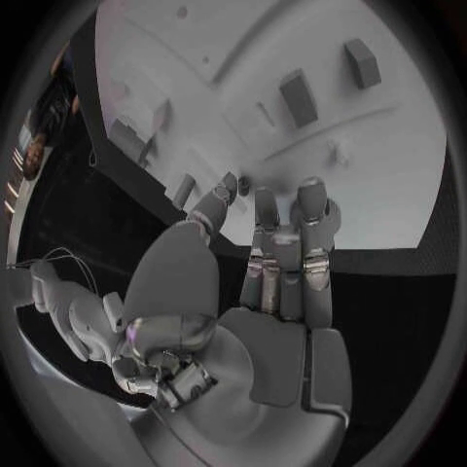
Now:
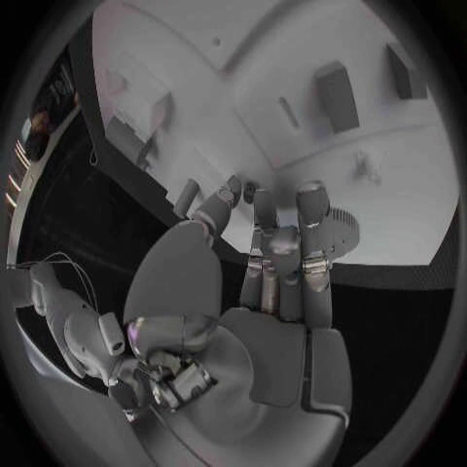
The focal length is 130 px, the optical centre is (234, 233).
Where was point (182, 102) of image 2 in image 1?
[179, 108]
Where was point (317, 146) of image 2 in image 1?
[292, 140]
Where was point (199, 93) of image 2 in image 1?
[194, 101]
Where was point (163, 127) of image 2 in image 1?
[162, 129]
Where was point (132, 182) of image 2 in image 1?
[131, 181]
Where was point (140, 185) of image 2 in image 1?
[139, 184]
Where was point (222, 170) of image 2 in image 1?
[215, 166]
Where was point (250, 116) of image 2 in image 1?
[236, 119]
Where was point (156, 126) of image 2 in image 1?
[156, 128]
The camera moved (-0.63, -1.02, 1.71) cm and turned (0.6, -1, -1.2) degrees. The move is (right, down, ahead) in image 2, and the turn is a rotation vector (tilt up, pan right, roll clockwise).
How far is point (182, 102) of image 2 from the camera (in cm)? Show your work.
In image 1: (179, 108)
Lens distortion: too large to triangulate
Estimated depth ≈ 8.2 cm
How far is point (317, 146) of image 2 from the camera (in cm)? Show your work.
In image 1: (292, 140)
Lens distortion: too large to triangulate
Estimated depth ≈ 6.5 cm
